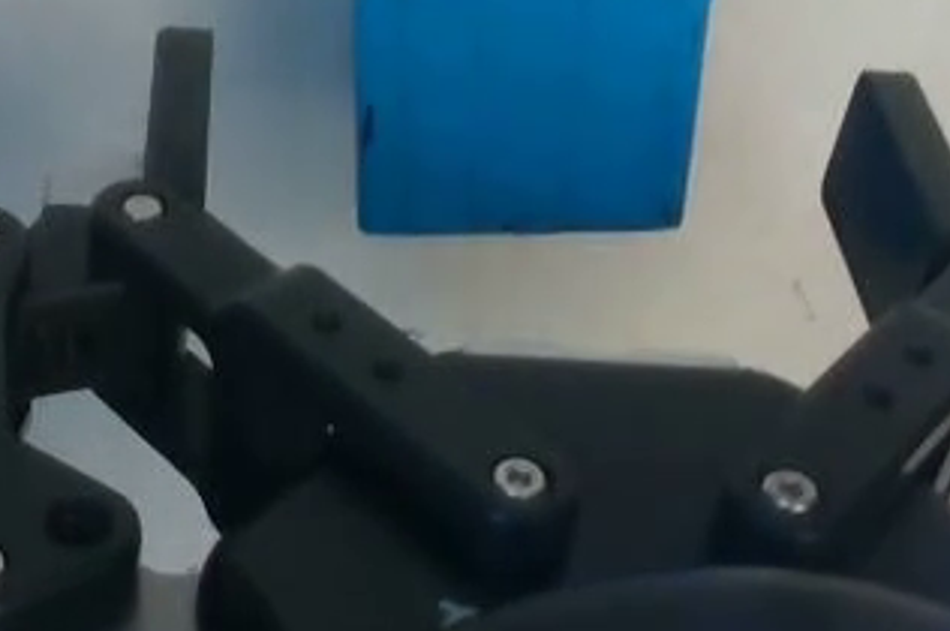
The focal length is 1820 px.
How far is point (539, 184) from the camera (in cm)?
27.2
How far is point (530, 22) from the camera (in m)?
0.257
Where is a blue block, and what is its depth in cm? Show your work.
Position in the image: (530, 19)
Edge pixels: (353, 19), (704, 19)
Size in pixels = 704 − 353 = 351 px
Real size ≈ 4.9 cm
Depth = focal length × real size ÷ size in pixels = 1820 × 4.9 ÷ 351 = 25.4 cm
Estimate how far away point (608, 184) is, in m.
0.272
